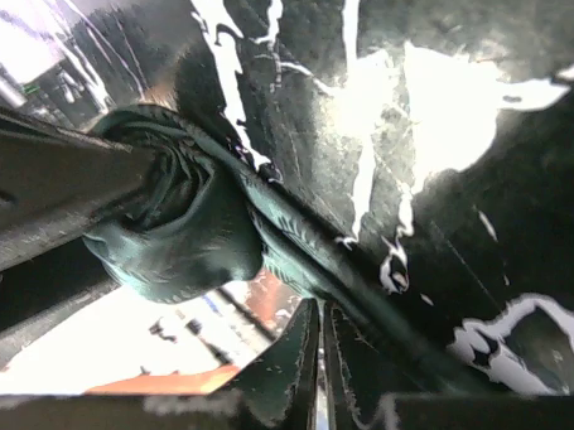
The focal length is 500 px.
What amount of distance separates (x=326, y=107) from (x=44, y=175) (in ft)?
0.28

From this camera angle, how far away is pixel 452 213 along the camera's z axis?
0.240 ft

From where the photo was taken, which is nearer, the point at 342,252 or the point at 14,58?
the point at 342,252

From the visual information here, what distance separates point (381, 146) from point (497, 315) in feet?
0.12

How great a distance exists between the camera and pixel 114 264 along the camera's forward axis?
0.14 meters

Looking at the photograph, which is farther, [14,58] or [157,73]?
[14,58]

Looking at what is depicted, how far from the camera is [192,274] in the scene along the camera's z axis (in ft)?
0.46

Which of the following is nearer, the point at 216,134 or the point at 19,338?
the point at 216,134

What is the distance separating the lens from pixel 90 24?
0.473ft

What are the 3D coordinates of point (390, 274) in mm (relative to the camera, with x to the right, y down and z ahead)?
(23, 13, 106)

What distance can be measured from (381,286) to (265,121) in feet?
0.15

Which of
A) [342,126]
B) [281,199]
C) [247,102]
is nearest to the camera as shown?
[342,126]

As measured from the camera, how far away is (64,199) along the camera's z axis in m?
0.13

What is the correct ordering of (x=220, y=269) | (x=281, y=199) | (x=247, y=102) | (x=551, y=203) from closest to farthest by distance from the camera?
(x=551, y=203)
(x=247, y=102)
(x=281, y=199)
(x=220, y=269)

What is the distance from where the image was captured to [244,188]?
0.14 meters

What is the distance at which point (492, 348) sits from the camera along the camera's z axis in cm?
9.3

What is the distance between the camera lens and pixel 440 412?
1.39 inches

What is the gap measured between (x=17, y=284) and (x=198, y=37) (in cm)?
10.1

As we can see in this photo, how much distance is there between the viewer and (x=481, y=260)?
0.08m

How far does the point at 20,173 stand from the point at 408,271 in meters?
0.10

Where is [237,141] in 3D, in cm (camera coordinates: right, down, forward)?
(-1.2, -1.7, 12.1)

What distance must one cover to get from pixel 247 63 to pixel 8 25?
0.653ft

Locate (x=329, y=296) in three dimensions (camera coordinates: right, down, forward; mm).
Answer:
(12, 23, 135)
